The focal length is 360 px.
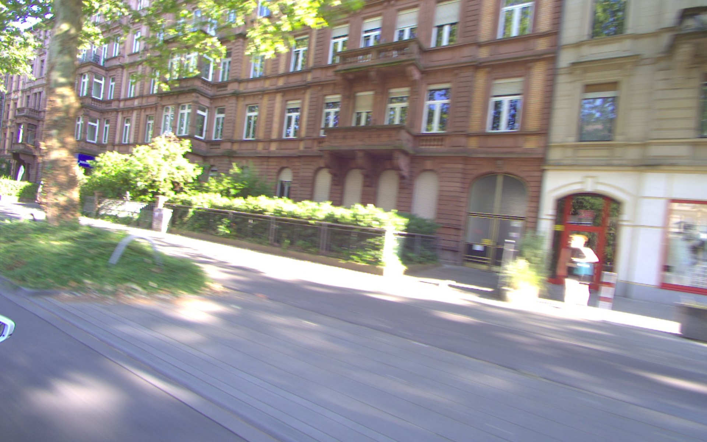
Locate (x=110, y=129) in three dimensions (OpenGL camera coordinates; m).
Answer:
(-21.20, 8.48, -31.48)

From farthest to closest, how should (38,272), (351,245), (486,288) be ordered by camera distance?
(351,245) > (486,288) > (38,272)

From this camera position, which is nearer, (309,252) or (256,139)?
(309,252)

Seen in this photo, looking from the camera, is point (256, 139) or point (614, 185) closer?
point (614, 185)

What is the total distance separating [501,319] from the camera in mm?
6870

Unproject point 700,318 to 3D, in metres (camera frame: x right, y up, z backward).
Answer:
(6.51, -1.59, -6.85)

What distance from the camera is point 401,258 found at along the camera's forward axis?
495 inches

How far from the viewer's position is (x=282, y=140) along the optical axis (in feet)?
68.9

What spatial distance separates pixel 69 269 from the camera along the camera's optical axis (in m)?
5.64

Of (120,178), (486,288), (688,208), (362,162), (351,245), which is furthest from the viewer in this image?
(120,178)

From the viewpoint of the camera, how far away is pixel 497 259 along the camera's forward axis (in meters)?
14.9

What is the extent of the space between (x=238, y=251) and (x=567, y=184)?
12235 millimetres

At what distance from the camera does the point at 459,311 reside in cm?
715

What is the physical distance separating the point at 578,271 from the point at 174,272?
346 inches

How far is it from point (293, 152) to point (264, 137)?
8.48 ft

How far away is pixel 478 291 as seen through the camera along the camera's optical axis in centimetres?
983

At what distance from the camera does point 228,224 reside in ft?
46.3

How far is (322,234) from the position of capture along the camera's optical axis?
12.3 meters

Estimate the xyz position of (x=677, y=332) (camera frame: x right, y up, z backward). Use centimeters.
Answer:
(648, -196, -730)

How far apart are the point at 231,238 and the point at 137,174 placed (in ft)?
22.8

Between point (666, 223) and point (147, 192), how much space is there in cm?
2302

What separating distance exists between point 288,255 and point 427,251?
5.41 m

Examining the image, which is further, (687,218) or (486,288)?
(687,218)
